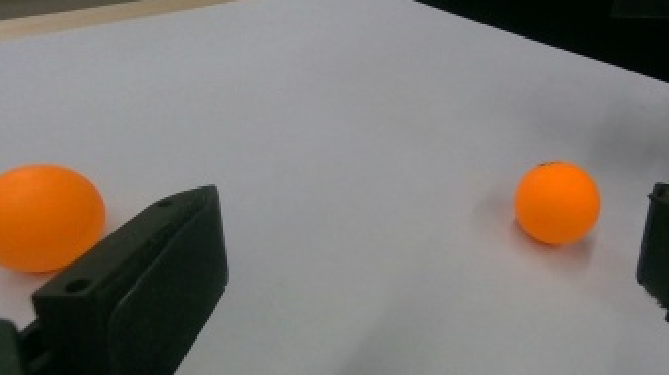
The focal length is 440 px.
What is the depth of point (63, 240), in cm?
15.7
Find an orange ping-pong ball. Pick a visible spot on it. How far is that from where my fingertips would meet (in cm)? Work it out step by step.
Where the fingertips would meet: pixel (424, 203), depth: about 11.4 cm
Orange ping-pong ball: pixel (37, 209), depth: about 15.2 cm
Ahead = object depth - fingertip depth = 15.2 - 11.4 = 3.8 cm
Right of the fingertips: about -13.2 cm
Down from the fingertips: about 0.5 cm
Distance = sqrt(ahead^2 + right^2 + down^2) = sqrt(3.8^2 + (-13.2)^2 + 0.5^2) = 13.7 cm
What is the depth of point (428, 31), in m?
0.453
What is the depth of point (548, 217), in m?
0.201
